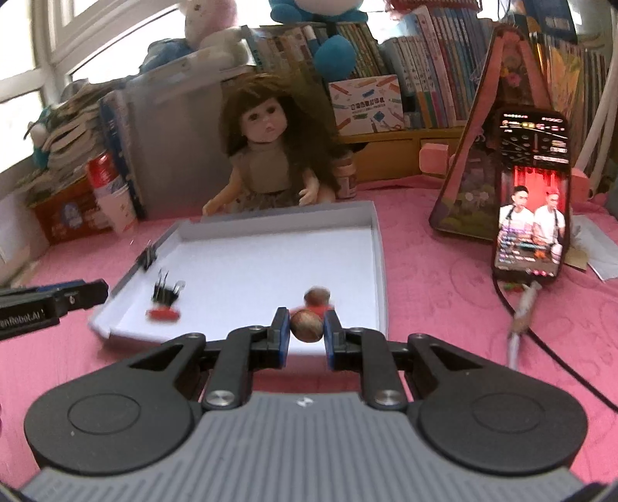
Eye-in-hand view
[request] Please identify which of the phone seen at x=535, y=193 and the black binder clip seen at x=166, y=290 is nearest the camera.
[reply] The phone.
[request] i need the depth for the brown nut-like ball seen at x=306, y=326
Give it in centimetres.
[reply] 13.4 centimetres.
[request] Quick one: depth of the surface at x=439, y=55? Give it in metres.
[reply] 0.374 metres.
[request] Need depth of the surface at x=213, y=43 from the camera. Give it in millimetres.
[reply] 442 millimetres.
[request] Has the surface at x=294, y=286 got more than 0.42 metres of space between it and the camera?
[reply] Nope.
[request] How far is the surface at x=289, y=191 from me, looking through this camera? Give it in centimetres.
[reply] 42.7 centimetres.
